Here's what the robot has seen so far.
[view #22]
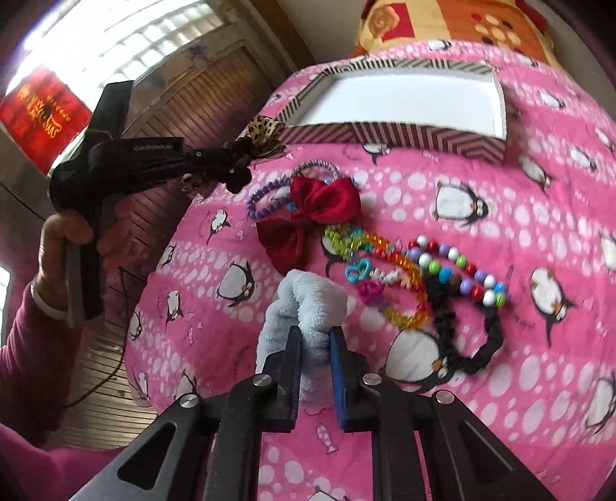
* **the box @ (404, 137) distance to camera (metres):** 0.215
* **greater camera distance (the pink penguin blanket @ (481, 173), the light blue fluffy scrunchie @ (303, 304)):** pink penguin blanket
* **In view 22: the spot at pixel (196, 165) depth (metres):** 0.193
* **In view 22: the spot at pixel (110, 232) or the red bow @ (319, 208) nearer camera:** spot at pixel (110, 232)
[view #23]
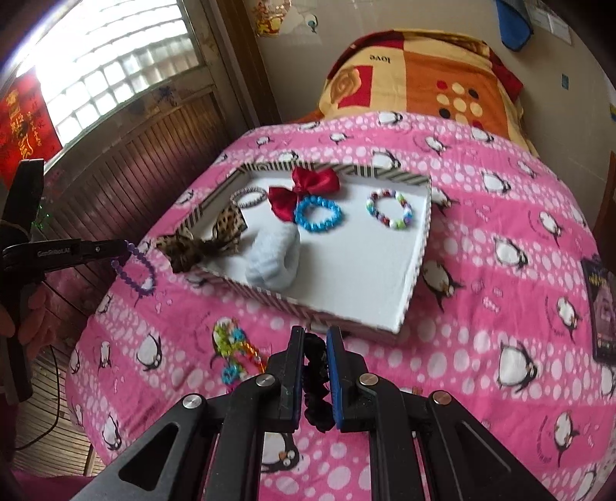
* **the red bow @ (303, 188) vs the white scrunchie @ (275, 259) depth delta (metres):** 0.104
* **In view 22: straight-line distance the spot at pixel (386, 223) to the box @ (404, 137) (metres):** 0.112
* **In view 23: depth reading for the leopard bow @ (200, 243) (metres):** 0.272
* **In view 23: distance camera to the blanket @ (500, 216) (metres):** 0.247
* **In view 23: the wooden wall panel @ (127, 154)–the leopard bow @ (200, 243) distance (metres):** 0.418
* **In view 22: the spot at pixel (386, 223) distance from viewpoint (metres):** 0.200
